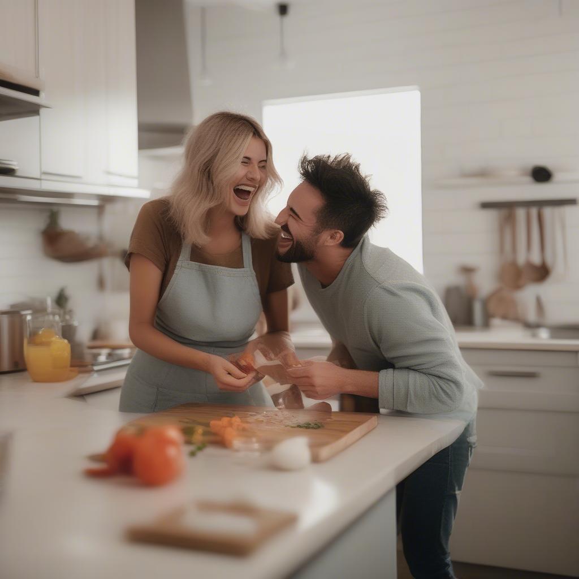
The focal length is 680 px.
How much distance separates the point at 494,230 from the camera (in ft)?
11.2

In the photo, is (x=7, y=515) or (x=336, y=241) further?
(x=336, y=241)

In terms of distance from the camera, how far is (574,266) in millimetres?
3281

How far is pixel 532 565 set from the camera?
9.23ft

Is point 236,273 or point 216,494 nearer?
point 216,494

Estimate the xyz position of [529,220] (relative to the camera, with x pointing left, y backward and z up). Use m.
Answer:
(-1.19, -3.35, 0.34)

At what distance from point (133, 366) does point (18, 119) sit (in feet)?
3.46

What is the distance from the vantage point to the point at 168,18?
330 cm

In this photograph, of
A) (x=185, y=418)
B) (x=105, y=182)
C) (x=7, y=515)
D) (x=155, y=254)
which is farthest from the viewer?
(x=105, y=182)

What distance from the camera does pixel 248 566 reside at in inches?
29.9

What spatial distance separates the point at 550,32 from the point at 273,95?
1.48 meters

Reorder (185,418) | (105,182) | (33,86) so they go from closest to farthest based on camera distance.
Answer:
(185,418) < (33,86) < (105,182)

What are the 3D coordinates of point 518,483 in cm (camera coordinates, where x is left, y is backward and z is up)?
(-96, -284, -82)

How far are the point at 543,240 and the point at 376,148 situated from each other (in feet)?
3.46

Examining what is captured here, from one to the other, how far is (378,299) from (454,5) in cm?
250

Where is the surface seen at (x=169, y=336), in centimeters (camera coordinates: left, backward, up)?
(33, -189, -13)

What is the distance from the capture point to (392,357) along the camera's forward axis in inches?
61.1

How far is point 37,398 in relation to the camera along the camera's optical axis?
202 cm

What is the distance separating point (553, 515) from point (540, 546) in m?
0.14

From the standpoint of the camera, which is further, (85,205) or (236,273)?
(85,205)

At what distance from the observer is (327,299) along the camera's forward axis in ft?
5.70

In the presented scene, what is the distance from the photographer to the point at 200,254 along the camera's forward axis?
1.84 m

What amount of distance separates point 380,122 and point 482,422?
1762mm
